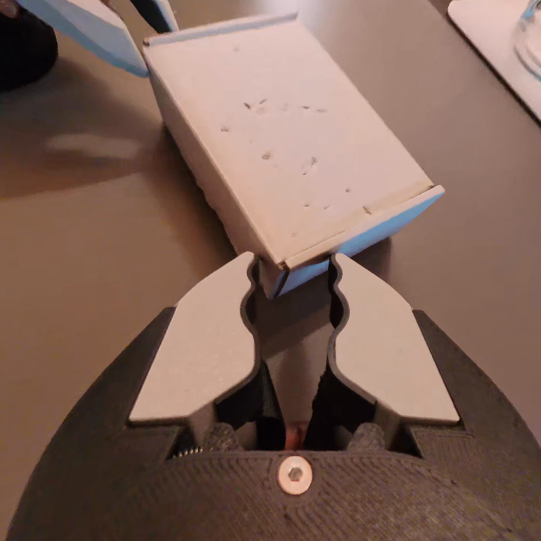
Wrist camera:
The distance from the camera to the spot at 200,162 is 6.5 in.
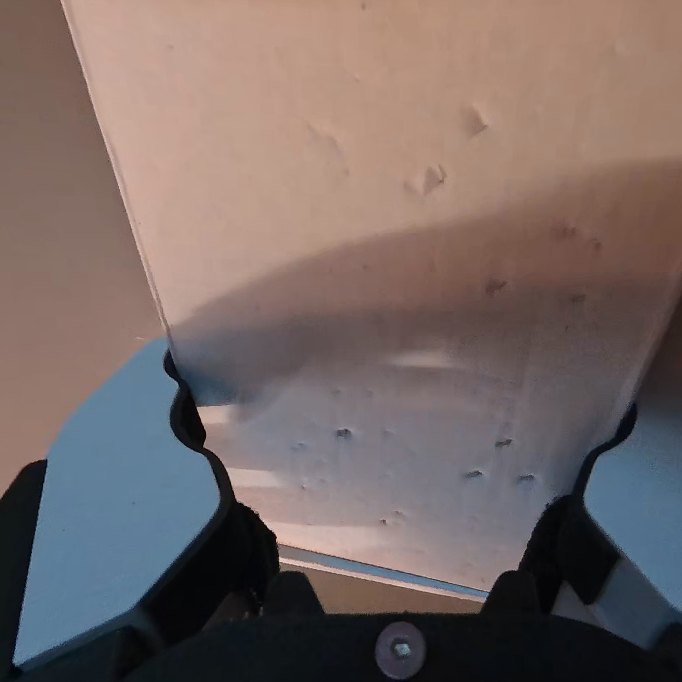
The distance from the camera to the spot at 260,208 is 3.2 in.
